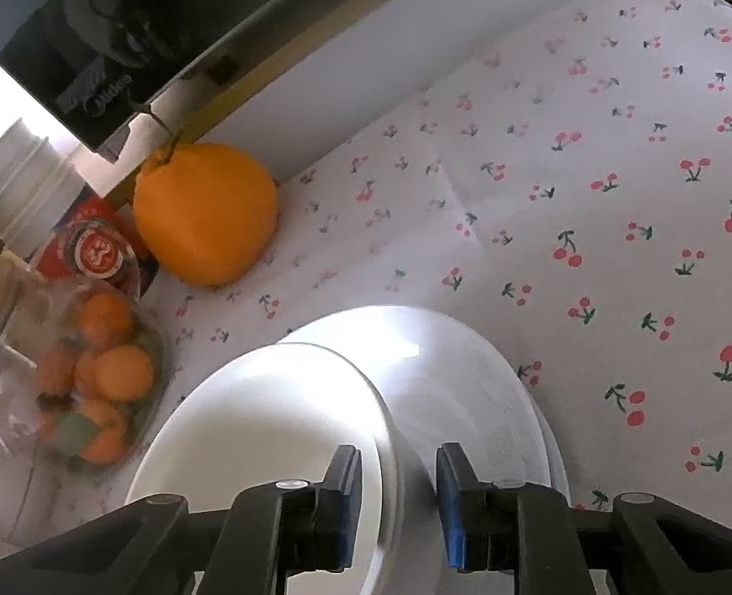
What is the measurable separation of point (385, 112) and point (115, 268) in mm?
233

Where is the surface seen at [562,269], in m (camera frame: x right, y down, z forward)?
(0.084, -0.013, 0.244)

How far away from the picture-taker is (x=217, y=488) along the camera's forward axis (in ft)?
0.593

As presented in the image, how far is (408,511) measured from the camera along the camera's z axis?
0.121 meters

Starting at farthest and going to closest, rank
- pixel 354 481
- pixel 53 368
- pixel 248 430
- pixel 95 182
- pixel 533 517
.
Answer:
pixel 95 182 > pixel 53 368 > pixel 248 430 > pixel 354 481 > pixel 533 517

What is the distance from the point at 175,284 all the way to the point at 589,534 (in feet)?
1.297

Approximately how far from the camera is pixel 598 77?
0.307 m

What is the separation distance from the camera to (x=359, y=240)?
341 millimetres

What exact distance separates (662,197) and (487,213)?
0.294 feet

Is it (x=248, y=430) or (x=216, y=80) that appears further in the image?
(x=216, y=80)

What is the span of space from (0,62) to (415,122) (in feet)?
0.936

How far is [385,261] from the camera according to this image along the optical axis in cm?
31.5

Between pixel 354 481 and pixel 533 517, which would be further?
pixel 354 481

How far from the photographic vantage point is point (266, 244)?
15.25 inches

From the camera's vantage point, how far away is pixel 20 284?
324 millimetres

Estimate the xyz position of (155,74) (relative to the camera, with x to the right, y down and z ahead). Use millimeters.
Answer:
(-136, -143, 344)

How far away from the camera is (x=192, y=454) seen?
180 millimetres

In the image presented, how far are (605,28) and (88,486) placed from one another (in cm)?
45.8

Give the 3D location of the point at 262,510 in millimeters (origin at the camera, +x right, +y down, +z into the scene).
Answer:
(-16, 32, 85)

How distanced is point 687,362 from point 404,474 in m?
0.124

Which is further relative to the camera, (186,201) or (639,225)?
(186,201)

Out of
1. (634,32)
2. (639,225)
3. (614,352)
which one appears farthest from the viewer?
(634,32)

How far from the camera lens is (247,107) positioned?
418 mm
